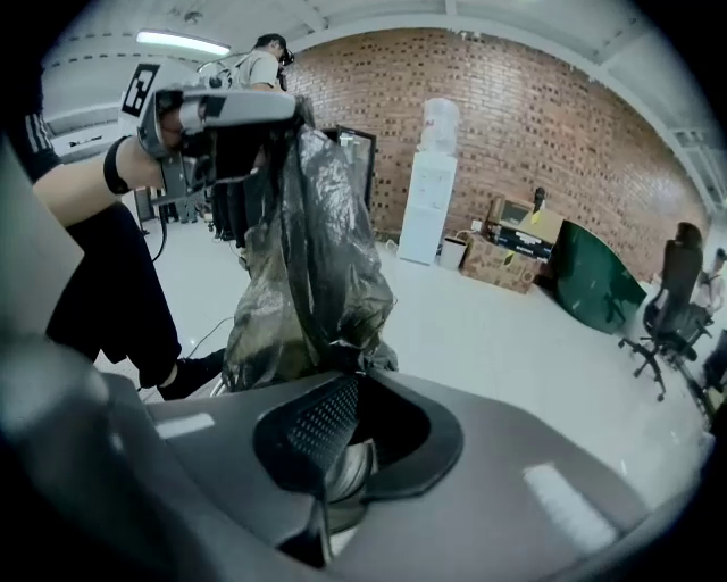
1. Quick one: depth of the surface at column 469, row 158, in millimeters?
~1162 millimeters.
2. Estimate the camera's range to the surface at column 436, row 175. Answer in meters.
~1.025 meters.
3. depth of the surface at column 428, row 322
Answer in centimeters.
~76.4 centimeters.
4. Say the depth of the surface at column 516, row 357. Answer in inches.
~23.0 inches.
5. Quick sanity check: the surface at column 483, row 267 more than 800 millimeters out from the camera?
Yep.
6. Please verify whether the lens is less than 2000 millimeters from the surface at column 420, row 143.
Yep.
